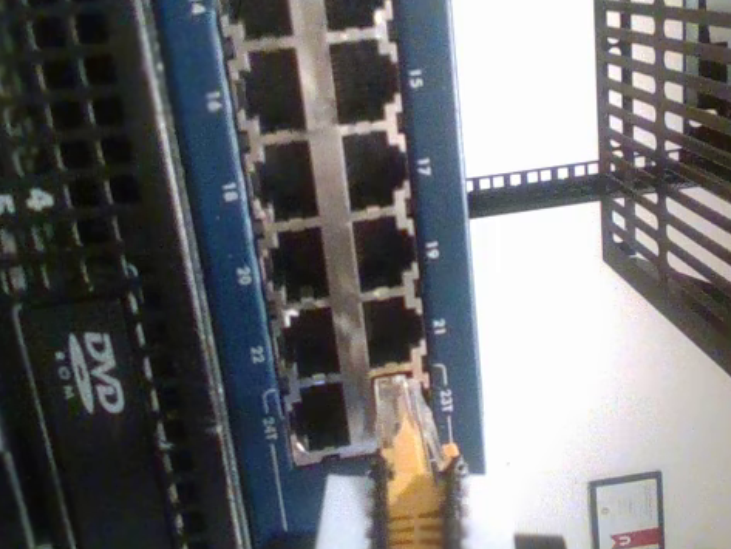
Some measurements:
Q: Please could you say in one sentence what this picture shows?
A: The picture shows an orange network cable plug at a port on a blue, numbered network panel, next to black computer equipment.
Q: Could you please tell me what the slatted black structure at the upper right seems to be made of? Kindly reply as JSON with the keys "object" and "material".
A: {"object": "slatted black structure", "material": "seems to be metal or rigid plastic"}
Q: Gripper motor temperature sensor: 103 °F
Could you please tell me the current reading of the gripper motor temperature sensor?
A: The gripper motor temperature sensor reads 103 °F.
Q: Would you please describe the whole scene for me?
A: A blue panel with two columns of numbered network ports runs down the picture, with a clear-ended orange cable plug at one of the lower ports. To its left is black equipment with a perforated grille and a DVD-ROM logo. On the right are a pale wall, a slatted black structure and part of a framed document.
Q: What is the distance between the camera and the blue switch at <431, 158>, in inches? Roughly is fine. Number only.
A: 6
